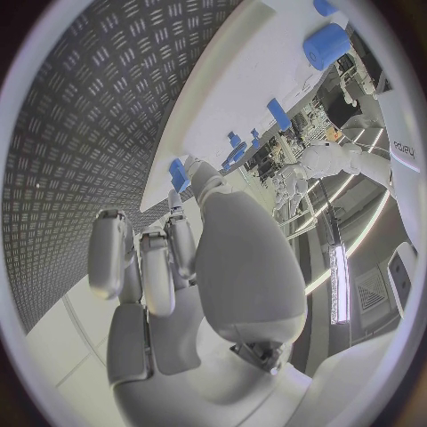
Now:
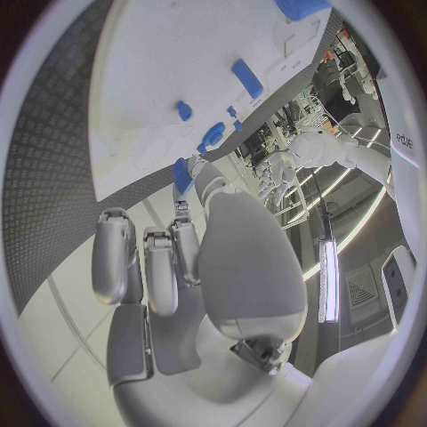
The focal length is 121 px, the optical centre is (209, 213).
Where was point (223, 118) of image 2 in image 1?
[246, 138]
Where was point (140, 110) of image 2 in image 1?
[201, 136]
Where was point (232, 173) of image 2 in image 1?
[241, 183]
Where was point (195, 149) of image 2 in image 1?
[220, 165]
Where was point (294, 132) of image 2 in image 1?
[301, 143]
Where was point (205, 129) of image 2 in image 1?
[232, 149]
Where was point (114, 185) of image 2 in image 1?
[155, 199]
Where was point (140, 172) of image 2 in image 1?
hidden
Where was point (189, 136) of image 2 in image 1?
[220, 156]
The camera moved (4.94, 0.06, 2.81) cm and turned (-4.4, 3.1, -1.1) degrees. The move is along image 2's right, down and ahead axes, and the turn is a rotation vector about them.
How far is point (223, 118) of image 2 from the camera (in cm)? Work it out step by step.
Match in image 1: (246, 138)
Lens distortion: too large to triangulate
Depth by eye ≈ 23.3 cm
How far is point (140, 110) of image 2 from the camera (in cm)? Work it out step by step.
Match in image 1: (201, 136)
Lens distortion: too large to triangulate
Depth by eye ≈ 8.4 cm
